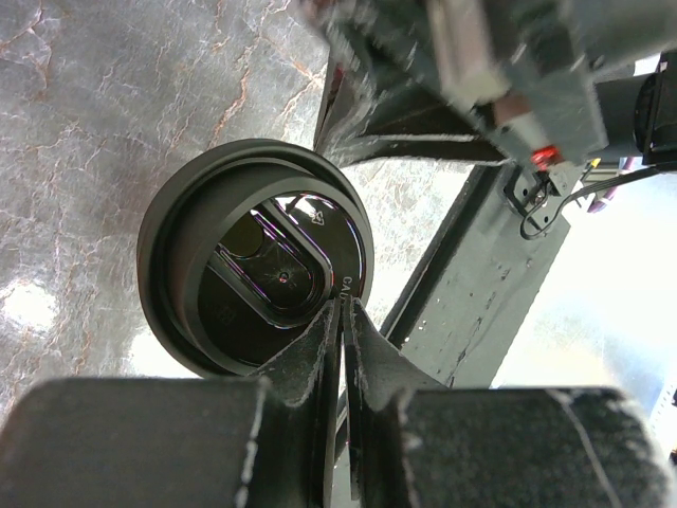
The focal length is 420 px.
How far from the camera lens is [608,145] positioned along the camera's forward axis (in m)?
0.34

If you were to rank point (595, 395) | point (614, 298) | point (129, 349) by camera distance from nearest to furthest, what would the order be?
point (595, 395), point (129, 349), point (614, 298)

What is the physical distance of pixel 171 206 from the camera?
0.395ft

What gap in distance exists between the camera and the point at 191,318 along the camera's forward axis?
11.9cm

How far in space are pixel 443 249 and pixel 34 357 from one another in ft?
0.87

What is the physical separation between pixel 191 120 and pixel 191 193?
4.25 inches

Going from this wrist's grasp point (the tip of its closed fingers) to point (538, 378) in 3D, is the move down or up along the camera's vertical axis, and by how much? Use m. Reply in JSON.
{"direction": "down", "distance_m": 0.104}

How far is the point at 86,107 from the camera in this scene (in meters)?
0.19

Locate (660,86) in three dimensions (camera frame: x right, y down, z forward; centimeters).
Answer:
(21.9, -11.7, 28.5)

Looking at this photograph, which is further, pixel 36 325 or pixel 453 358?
pixel 453 358

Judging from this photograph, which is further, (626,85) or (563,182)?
(563,182)

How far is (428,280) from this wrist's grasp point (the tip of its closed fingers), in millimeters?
183

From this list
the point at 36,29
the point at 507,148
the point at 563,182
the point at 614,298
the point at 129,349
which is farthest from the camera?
the point at 614,298

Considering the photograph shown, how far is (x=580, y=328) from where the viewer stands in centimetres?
43.7

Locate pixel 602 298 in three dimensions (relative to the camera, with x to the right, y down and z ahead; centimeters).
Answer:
(28.3, 4.8, 45.1)

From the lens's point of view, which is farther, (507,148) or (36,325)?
(36,325)

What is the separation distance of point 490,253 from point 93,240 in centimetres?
28.3

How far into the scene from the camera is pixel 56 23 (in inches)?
7.06

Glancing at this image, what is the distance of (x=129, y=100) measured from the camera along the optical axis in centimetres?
19.8

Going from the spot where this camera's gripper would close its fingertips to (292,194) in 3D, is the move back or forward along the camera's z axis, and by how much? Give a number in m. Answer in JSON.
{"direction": "back", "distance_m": 0.019}

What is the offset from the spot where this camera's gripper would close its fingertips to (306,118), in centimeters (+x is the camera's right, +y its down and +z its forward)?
(-2.1, -10.0, 9.6)

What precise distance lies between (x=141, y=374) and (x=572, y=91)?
22.9 cm

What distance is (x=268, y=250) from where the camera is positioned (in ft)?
0.44

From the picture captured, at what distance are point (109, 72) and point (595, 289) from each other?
1.536 ft

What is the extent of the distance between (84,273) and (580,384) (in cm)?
48.4

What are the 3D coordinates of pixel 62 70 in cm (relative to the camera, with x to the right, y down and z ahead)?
(-12.6, -8.2, 18.3)

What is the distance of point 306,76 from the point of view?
24.1 cm
